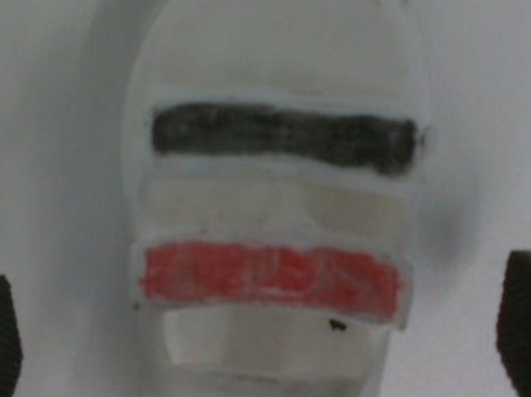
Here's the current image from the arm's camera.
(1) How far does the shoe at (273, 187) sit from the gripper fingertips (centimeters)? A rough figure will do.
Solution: 4 cm
